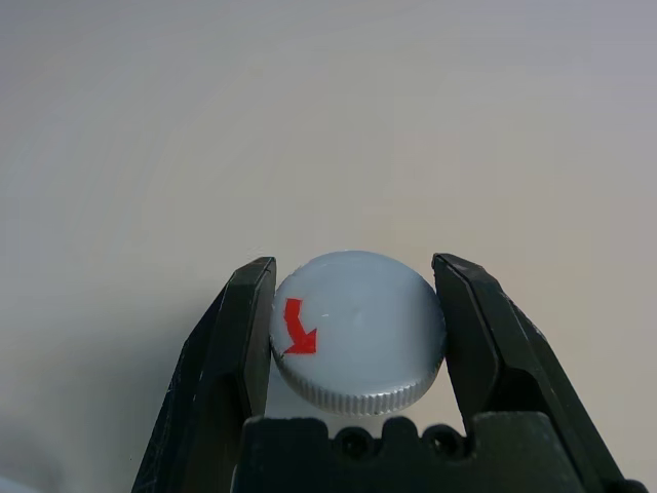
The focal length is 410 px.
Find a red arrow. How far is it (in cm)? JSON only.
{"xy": [299, 330], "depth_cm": 10.9}
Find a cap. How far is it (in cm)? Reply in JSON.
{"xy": [359, 323], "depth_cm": 11.1}
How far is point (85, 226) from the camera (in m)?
0.207
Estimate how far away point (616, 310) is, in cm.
15.4
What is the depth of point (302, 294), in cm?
11.7
